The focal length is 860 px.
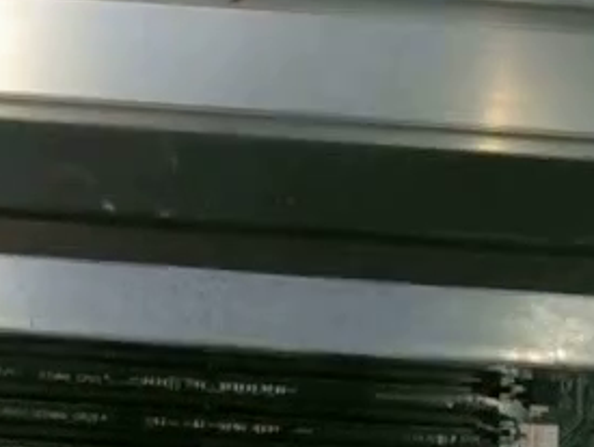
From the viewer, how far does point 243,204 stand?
75mm

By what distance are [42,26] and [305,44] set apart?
7.7cm

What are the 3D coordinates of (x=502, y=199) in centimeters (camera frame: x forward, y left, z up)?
(7.8, -1.8, 0.2)

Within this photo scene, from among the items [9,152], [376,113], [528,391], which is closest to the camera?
[9,152]

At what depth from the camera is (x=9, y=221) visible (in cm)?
7.3

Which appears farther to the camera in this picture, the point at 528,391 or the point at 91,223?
the point at 528,391

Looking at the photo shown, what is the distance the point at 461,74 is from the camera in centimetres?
25.9

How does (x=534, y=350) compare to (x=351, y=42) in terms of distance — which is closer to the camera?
(x=534, y=350)

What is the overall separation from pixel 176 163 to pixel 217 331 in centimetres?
1.5

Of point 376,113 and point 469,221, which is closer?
point 469,221

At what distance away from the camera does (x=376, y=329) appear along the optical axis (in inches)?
3.04

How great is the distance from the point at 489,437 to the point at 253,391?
60mm

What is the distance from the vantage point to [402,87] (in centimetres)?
25.6

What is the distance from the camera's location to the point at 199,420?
0.719 ft

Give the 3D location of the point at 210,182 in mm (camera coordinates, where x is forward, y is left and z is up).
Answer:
(74, 8, 4)

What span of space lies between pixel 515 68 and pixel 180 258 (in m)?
0.21

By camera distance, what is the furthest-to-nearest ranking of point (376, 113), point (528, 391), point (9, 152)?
1. point (376, 113)
2. point (528, 391)
3. point (9, 152)

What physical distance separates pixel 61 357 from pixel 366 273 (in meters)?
0.15

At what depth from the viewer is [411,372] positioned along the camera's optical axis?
0.23m

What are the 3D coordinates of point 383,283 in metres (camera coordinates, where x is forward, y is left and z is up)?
(0.077, -0.007, -0.005)

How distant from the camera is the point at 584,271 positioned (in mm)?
80

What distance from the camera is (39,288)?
2.86 inches
